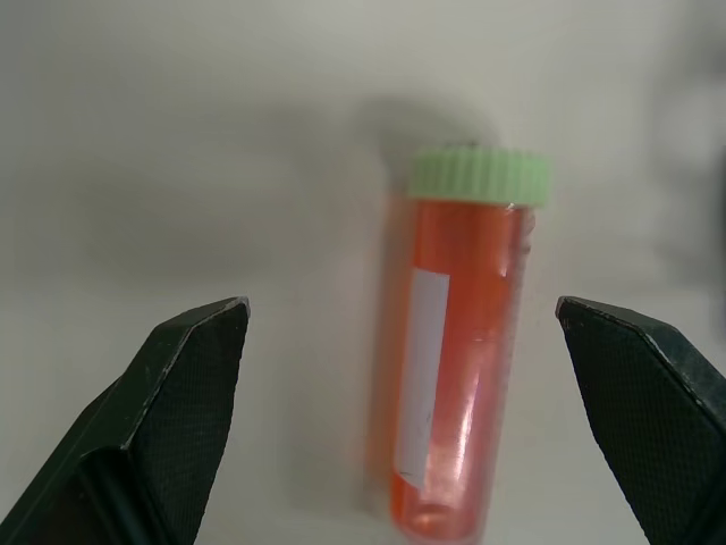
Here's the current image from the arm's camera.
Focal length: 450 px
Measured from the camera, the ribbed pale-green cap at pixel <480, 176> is 10.8 cm away.
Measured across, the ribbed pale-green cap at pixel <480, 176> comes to 1.3 cm.
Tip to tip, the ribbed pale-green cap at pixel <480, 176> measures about 3.5 cm.
